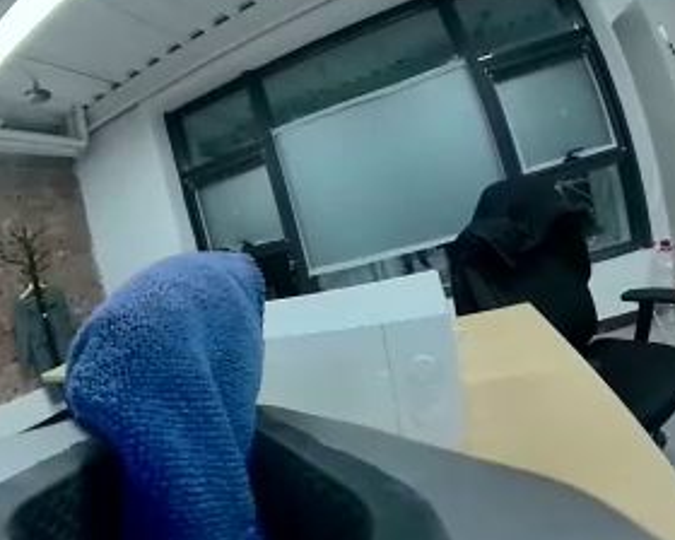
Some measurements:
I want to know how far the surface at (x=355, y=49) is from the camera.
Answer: 281.7 centimeters
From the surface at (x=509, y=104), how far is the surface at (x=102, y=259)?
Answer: 388.4 centimeters
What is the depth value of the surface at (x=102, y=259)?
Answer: 319.3 centimeters
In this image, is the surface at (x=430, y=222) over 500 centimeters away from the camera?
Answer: nope
